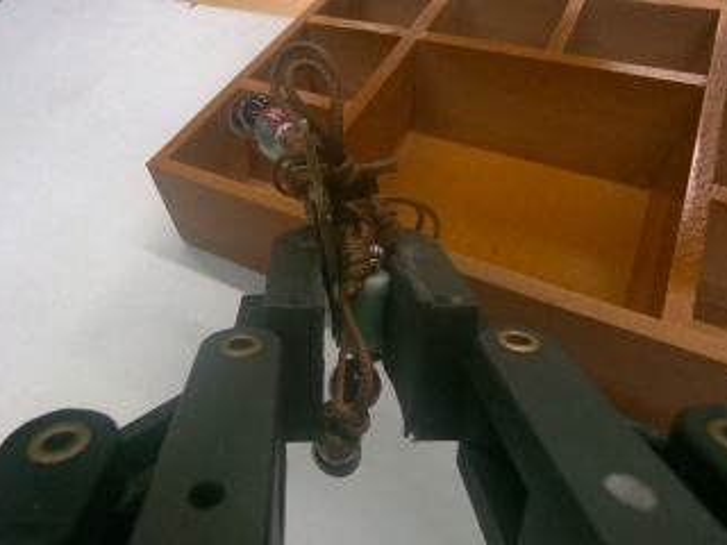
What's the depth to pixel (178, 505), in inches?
1.8 in
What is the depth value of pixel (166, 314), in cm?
21.3 cm
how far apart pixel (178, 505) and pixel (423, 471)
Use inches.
5.5 in
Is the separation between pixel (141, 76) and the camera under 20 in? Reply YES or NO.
YES
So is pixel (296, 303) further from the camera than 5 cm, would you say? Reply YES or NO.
YES
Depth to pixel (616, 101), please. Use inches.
8.8 in
